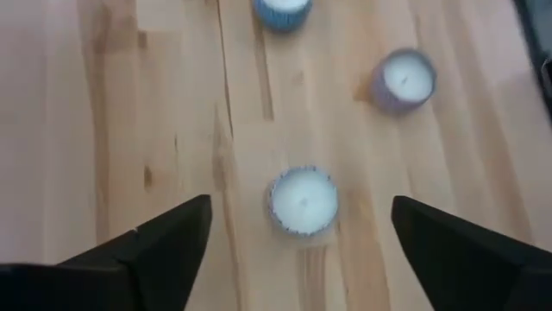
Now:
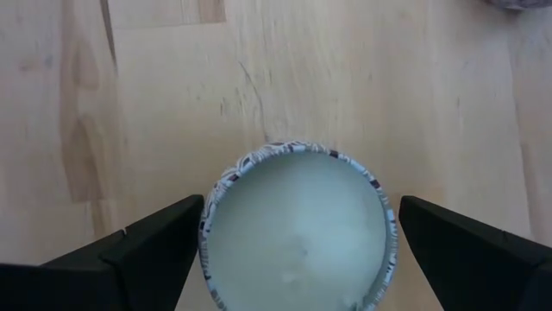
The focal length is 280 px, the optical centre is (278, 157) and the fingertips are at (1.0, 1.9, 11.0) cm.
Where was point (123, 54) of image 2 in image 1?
[238, 145]
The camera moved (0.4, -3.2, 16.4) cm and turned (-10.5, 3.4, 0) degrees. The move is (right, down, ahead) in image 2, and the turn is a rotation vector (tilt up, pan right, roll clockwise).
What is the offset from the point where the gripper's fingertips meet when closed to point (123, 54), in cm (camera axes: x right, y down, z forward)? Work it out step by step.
Same point in image 1: (238, 145)
Lens distortion: small
With the camera's turn undone = (238, 145) rotated by (10.5, -3.4, 0) degrees = (220, 92)
Shift in x = 220 - 123 = 97 px
Pixels from centre = 220 - 278 = -58 px
Depth = (focal length * move right - pixels from centre * move ahead) / shift = (280 * 0.4 - (-58) * 16.4) / 97 = (112 - (-951.2)) / 97 = 1063.2 / 97 = 11.0 cm
Right of the camera = (x - centre x) * depth / focal length = (123 - 278) * 11.0 / 280 = -6.1 cm
Down from the camera = (y - centre y) * depth / focal length = (54 - 157) * 11.0 / 280 = -4.0 cm
Offset = (right, down, depth) - fingertips = (-6.1, -4.0, 11.0) - (1.0, 1.9, 11.0) = (-7.1, -5.9, 0.0) cm
Between the fingers? no
